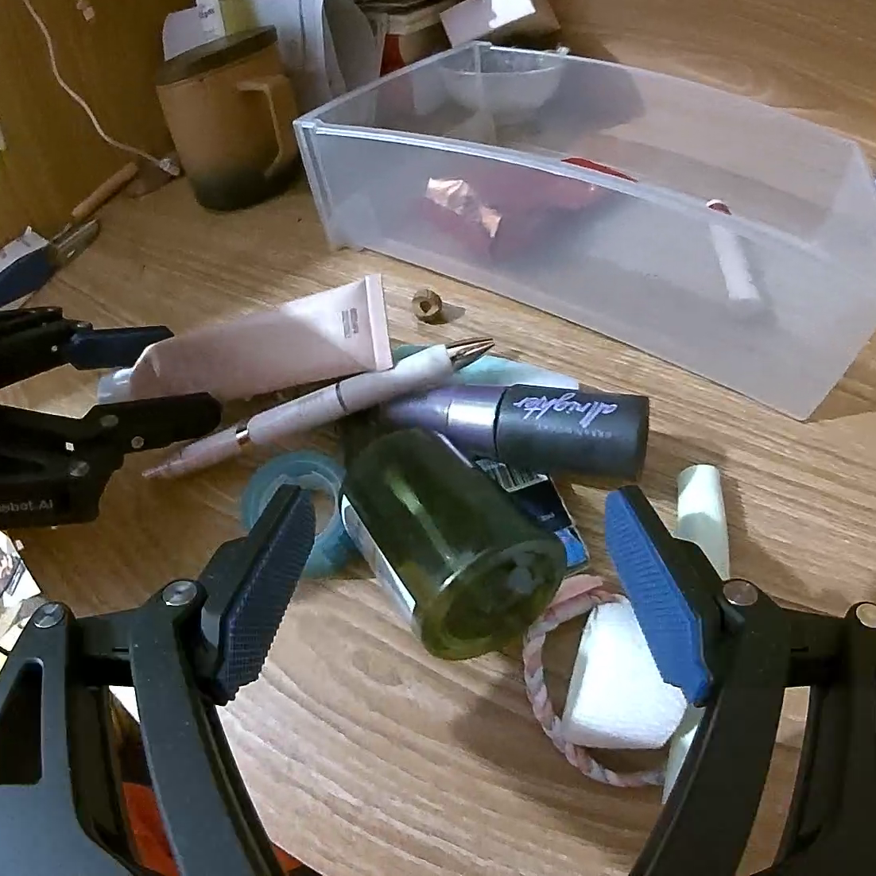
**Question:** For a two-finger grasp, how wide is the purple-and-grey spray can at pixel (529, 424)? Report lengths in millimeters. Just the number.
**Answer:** 25

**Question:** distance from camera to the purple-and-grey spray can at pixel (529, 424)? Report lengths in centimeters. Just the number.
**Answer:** 13.9

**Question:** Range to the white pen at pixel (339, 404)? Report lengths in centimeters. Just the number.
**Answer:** 15.9

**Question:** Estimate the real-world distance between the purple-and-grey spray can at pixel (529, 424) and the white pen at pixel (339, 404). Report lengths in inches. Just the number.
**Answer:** 2.5

